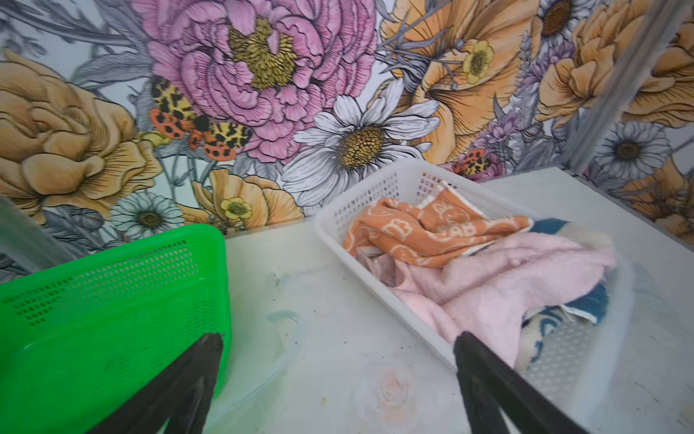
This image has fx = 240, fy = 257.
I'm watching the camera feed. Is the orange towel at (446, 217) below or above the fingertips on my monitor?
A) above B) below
A
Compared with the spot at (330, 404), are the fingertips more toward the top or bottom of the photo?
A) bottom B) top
B
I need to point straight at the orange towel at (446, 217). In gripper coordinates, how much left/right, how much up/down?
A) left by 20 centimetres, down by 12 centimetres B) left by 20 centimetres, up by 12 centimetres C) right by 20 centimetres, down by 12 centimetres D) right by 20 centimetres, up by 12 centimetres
C
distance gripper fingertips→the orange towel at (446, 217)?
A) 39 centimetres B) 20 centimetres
A
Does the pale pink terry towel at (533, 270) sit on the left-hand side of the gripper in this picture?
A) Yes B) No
B
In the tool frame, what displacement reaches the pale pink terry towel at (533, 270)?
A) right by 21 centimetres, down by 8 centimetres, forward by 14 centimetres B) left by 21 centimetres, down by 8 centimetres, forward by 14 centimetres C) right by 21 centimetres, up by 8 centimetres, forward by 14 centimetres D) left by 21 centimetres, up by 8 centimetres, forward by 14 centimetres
A
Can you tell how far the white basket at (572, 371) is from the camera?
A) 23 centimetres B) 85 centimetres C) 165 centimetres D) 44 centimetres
A
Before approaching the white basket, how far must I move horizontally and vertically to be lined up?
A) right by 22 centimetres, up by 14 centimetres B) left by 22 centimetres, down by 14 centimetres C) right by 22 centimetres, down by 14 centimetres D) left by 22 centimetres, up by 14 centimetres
C
